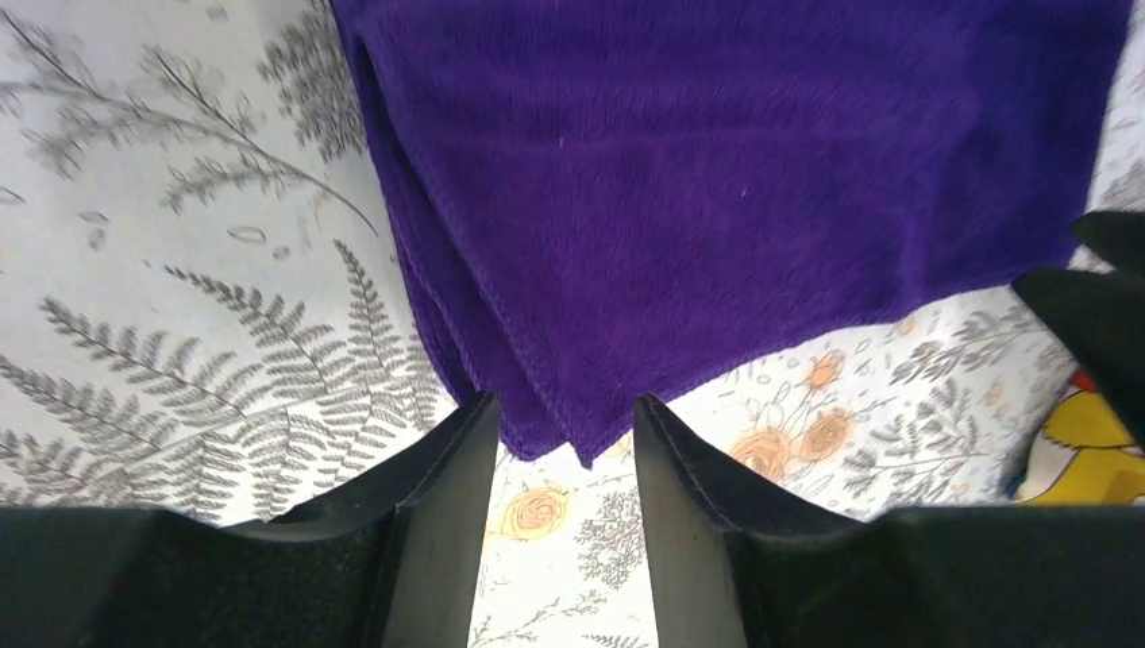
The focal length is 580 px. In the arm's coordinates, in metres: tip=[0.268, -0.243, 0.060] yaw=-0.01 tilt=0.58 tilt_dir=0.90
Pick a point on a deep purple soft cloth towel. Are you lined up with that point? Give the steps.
Deep purple soft cloth towel: pixel (697, 178)
Where the gripper would land: (521, 347)
Offset right in the image ≈ 0.062 m
Offset up in the image ≈ 0.047 m
Image right, in the arm's axes = (cos(yaw), sin(yaw)) = (cos(-0.01), sin(-0.01)) = (1.000, -0.010)
Image up, in the arm's axes = (-sin(yaw), cos(yaw)) = (0.010, 1.000)
Move = offset right × image right + offset up × image up = 0.062 × (1.000, -0.010) + 0.047 × (0.010, 1.000) = (0.062, 0.046) m
New position = tip + move = (0.268, -0.243) + (0.062, 0.046) = (0.330, -0.197) m
Distance to move = √(0.062² + 0.046²) = 0.077 m
Lined up (within 0.02 m)? 0.077 ≥ 0.02, so no
